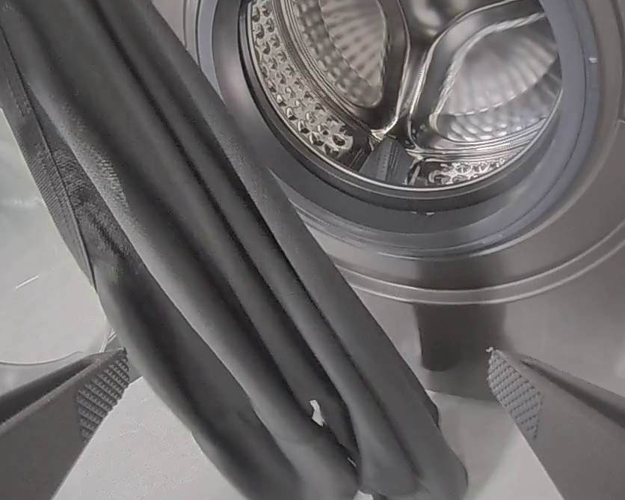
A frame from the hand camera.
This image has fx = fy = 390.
What's nearer the camera in this picture, the point at column 196, row 276 or the point at column 573, row 335? Use a full sentence. The nearer to the camera, of the point at column 196, row 276 and the point at column 573, row 335, is the point at column 196, row 276.
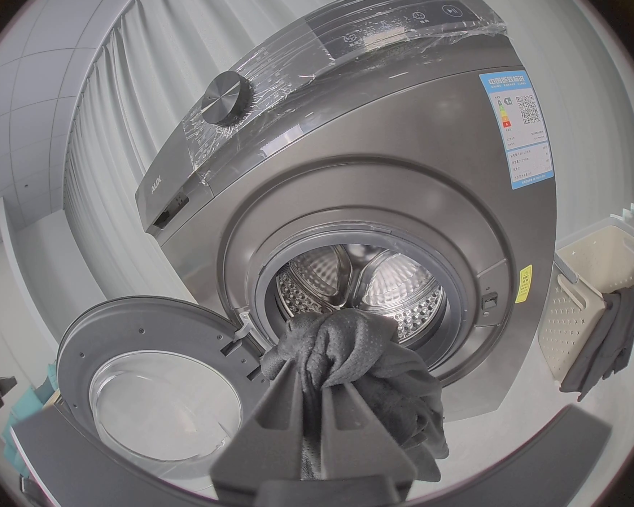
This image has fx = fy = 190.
What's nearer the camera in this picture, the point at column 263, row 330 or the point at column 173, row 153? Use a full sentence. The nearer to the camera, of the point at column 263, row 330 and the point at column 173, row 153, is the point at column 173, row 153.
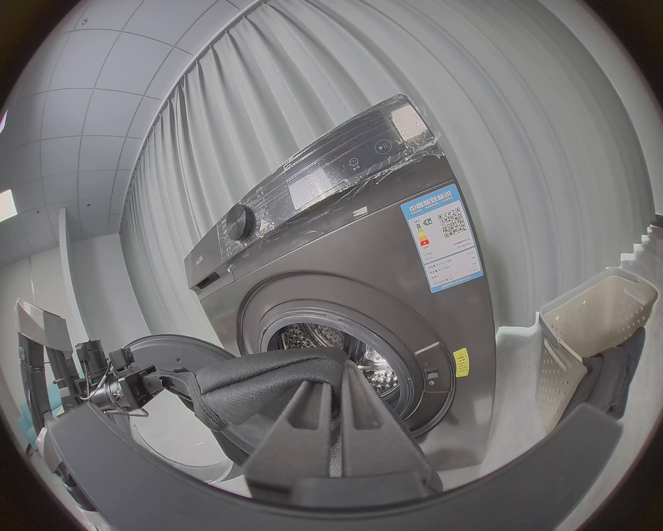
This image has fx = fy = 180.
What's nearer the camera in this picture, the point at column 332, row 235 or the point at column 436, row 250? Use a full sentence. The nearer to the camera, of the point at column 332, row 235 and the point at column 436, row 250, is the point at column 436, row 250.
